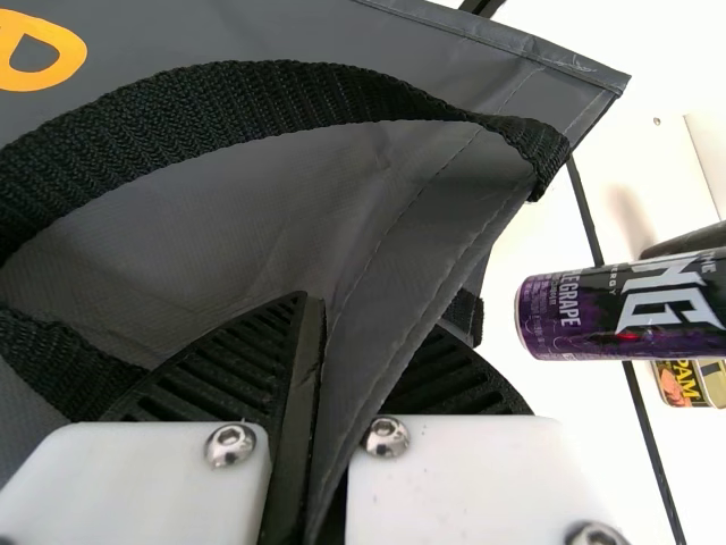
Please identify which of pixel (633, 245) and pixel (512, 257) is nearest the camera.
pixel (512, 257)

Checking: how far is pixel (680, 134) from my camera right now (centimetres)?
67.6cm

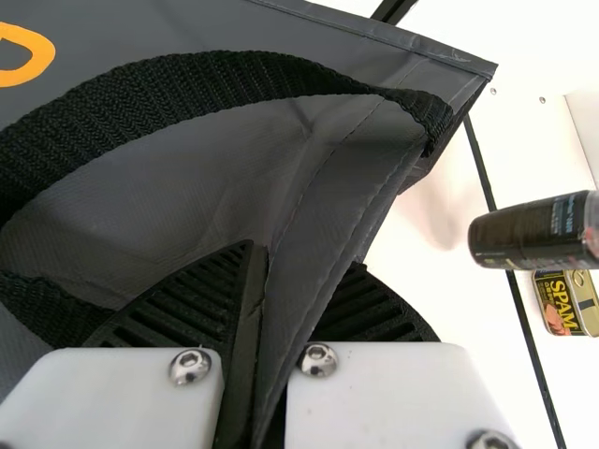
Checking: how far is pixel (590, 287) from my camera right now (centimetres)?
48.8cm

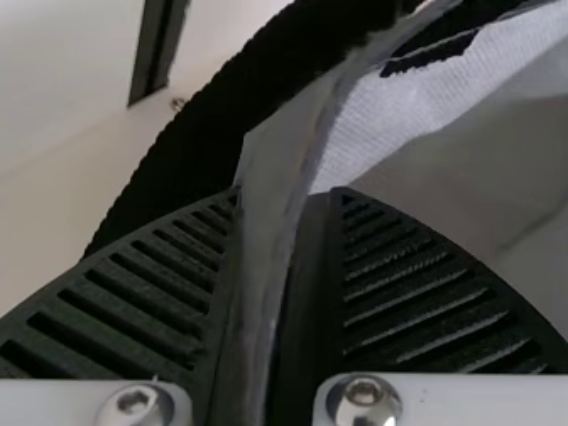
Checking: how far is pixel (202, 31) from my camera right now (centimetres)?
48.9cm

